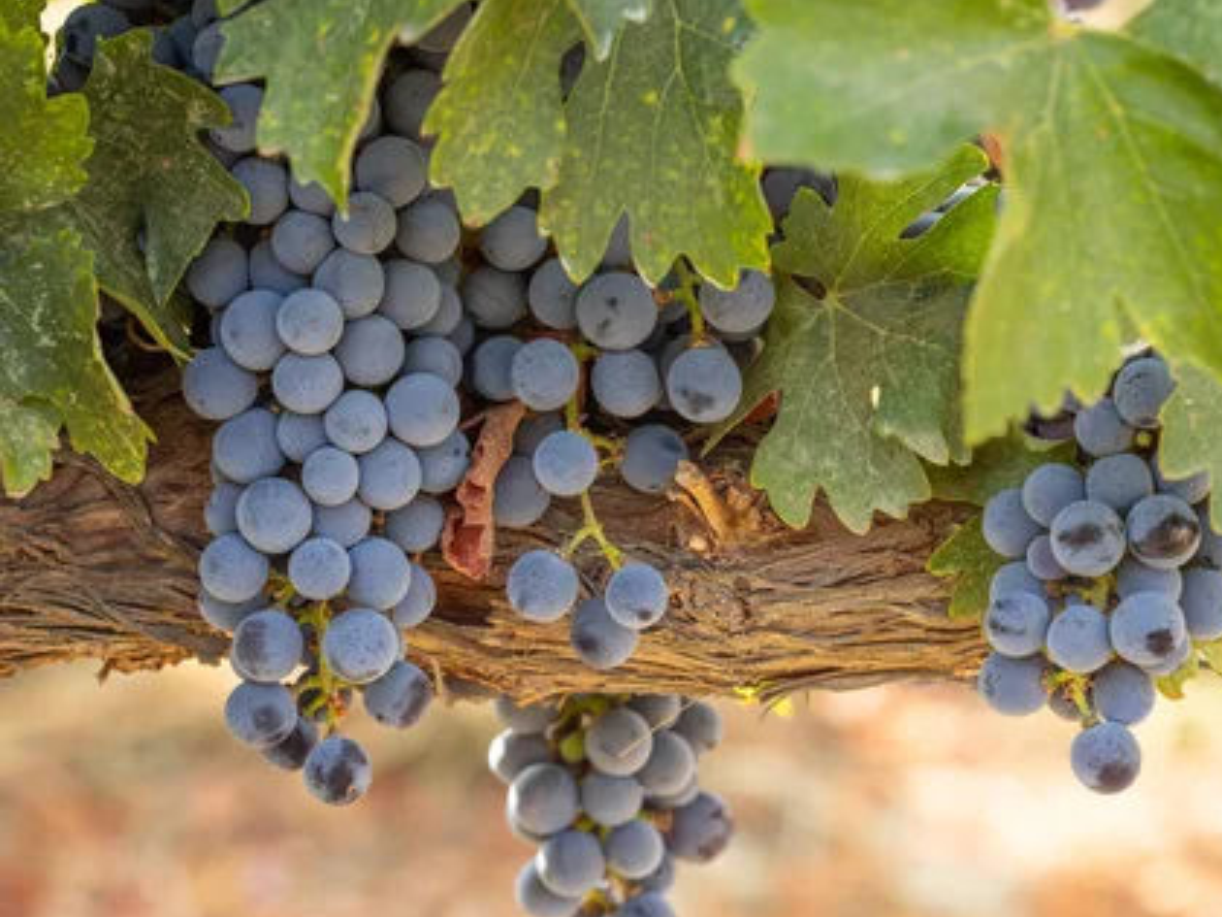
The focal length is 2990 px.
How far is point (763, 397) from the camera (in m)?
0.57
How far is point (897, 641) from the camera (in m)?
0.58
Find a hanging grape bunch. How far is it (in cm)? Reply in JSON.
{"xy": [609, 810], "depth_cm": 65.0}
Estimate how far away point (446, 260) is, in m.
0.56
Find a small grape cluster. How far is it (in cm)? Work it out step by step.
Position in the image: (1107, 580)
Edges: (1083, 778), (1136, 359)
Size in pixels = sqrt((1136 - 1083)**2 + (778 - 359)**2) = 422 px
True size ~ 7.7 cm
Distance = focal length * true size / size in pixels = 2990 * 7.7 / 422 = 54.6 cm
